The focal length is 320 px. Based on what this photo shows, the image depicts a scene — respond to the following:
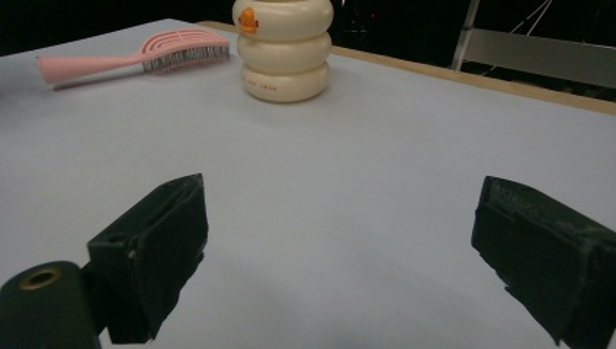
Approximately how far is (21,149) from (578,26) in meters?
1.970

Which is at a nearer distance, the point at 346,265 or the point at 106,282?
the point at 106,282

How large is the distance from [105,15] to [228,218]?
1270mm

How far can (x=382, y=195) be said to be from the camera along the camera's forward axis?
0.231 m

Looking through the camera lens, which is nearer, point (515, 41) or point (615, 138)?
point (615, 138)

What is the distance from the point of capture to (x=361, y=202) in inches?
8.84

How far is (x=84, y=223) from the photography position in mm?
210

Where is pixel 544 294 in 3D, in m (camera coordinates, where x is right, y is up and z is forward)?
(0.050, -0.025, 0.066)

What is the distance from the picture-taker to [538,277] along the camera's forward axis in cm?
6.7

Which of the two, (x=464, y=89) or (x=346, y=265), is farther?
(x=464, y=89)

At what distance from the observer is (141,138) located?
0.951 ft

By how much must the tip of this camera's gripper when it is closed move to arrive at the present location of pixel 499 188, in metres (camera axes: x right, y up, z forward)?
(0.038, 0.003, -0.036)

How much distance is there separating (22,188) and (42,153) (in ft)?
0.157

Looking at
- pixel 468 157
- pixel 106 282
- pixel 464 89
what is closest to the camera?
pixel 106 282

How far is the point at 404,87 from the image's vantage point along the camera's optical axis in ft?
1.244

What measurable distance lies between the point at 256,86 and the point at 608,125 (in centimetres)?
35.2

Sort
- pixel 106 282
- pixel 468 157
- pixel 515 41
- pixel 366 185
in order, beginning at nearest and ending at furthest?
pixel 106 282
pixel 366 185
pixel 468 157
pixel 515 41

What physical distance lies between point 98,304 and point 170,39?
437 millimetres

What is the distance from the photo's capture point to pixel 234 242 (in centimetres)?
19.8

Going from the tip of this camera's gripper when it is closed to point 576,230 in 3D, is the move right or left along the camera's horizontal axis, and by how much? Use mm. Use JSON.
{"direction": "right", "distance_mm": 43}

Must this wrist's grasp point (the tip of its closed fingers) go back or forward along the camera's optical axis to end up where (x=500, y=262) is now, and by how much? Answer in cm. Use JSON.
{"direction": "back", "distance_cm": 3.5}

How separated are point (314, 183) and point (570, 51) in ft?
5.686

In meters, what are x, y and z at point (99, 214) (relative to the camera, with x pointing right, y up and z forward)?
(-0.143, -0.028, 0.216)

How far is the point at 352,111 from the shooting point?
333mm

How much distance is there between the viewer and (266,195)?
0.231 meters

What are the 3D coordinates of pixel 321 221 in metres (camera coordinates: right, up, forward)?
(0.010, -0.032, 0.211)

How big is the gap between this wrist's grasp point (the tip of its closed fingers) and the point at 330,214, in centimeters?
10.6
